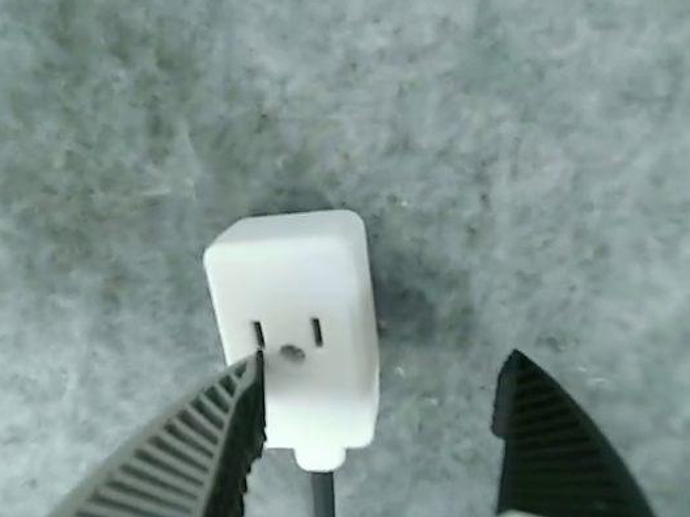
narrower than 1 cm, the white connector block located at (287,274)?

Nope.

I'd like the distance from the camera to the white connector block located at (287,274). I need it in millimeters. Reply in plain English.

The distance from the camera to the white connector block located at (287,274) is 118 mm.

